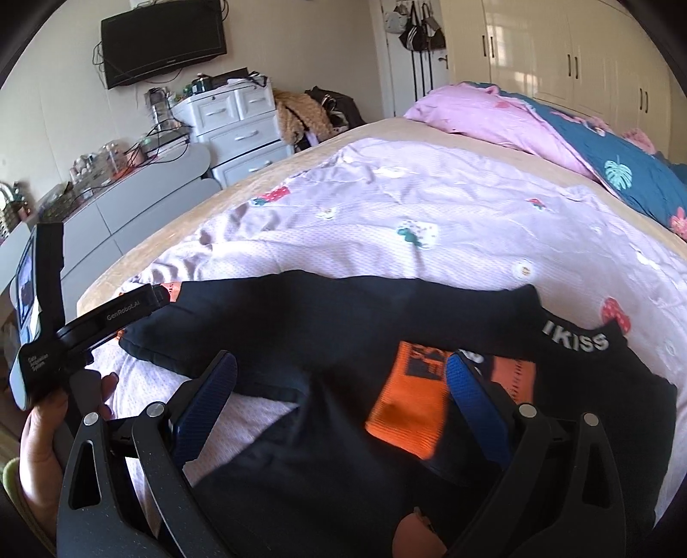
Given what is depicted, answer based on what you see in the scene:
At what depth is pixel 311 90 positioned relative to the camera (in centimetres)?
171.8

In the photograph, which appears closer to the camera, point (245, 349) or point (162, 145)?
point (245, 349)

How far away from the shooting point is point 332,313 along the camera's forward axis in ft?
0.803

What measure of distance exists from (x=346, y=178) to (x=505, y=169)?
0.354 meters

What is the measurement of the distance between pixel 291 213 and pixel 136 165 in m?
1.137

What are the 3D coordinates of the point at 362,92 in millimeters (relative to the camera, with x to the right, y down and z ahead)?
(230, -2125, 2381)

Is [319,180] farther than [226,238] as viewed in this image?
Yes

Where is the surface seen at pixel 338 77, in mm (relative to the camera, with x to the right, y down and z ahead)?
(-25, -2025, 2028)

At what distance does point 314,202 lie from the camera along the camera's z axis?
0.431m

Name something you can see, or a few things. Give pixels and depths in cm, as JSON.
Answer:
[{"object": "black garment", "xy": [322, 318], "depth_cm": 24.1}]

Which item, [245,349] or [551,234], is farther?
[551,234]

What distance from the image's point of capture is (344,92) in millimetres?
2167

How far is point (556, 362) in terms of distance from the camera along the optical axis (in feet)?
0.569

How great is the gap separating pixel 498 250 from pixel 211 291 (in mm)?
369

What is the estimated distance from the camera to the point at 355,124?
1.882 meters

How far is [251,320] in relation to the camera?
248 mm

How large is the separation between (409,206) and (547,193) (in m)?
0.341

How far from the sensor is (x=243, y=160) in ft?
4.110
